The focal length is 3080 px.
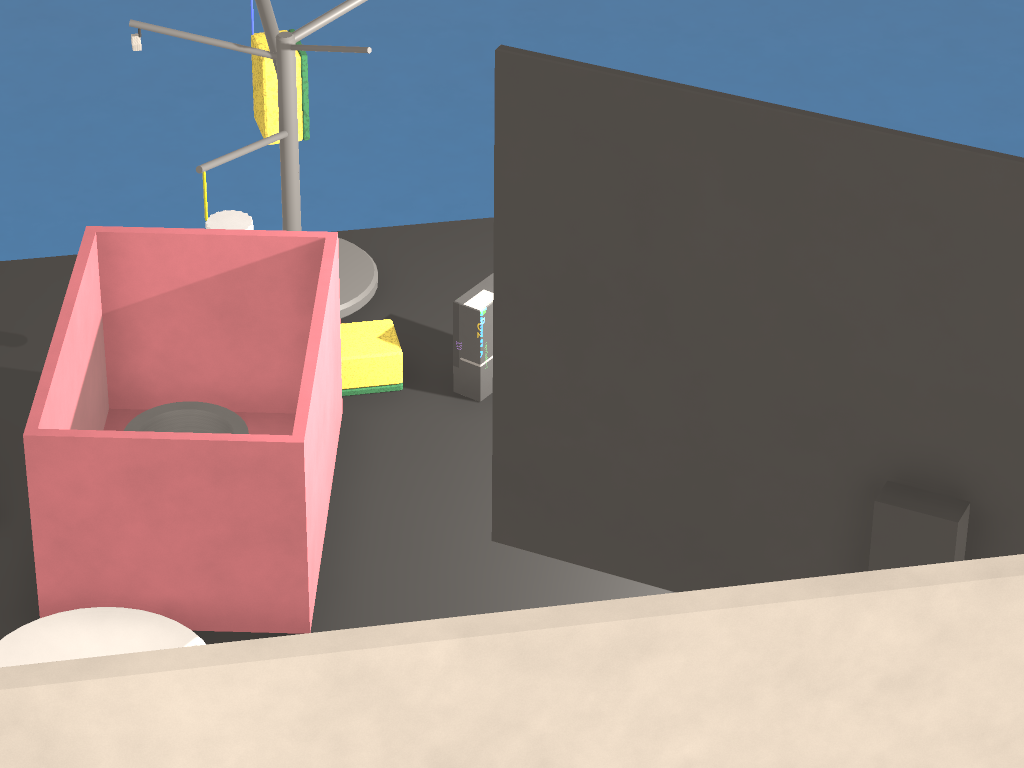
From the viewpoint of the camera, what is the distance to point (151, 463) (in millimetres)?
2196

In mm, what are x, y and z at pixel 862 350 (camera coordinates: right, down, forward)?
(218, -21, 1915)

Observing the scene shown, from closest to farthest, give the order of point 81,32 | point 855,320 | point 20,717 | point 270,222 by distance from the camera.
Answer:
point 20,717
point 855,320
point 270,222
point 81,32

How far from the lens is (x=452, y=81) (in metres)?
4.756

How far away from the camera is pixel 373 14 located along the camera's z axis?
4.952 m

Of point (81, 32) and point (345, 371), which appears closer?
point (345, 371)

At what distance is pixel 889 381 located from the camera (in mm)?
1917

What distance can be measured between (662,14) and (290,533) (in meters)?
2.854

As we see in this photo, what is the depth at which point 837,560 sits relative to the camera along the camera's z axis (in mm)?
2004

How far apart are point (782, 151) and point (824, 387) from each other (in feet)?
0.539

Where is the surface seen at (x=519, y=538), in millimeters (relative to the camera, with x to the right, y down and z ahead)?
(5, 106, 2113)

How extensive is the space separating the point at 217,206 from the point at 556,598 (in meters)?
2.195

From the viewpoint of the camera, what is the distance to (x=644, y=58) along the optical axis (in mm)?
4828

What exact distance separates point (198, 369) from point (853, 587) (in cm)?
86.7

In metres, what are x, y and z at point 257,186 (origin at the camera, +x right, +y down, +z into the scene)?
(-0.370, -0.287, 4.470)

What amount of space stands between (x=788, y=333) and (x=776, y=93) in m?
2.840

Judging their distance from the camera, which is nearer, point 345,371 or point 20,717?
point 20,717

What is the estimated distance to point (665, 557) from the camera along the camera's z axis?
2066 mm

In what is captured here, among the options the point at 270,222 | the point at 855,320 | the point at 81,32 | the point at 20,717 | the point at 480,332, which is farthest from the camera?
the point at 81,32

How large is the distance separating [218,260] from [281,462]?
0.301 metres

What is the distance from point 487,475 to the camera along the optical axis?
2.450 meters

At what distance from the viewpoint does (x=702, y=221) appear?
191.8 cm

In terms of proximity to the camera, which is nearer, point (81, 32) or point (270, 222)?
point (270, 222)
